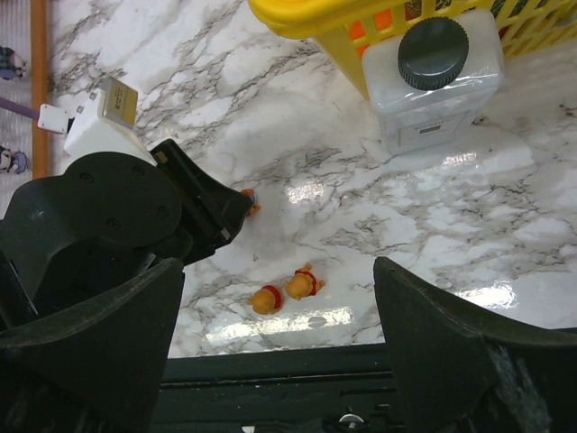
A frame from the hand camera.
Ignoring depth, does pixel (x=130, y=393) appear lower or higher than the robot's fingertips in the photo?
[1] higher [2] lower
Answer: 2
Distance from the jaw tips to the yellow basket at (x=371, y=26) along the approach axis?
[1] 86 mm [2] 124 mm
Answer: 2
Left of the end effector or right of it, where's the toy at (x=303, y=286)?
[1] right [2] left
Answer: 1
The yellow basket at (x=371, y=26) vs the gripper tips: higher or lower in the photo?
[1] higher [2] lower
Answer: 1
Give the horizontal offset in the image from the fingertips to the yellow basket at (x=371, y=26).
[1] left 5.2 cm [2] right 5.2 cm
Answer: 2
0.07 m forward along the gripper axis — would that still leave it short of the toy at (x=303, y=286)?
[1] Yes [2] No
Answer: 1
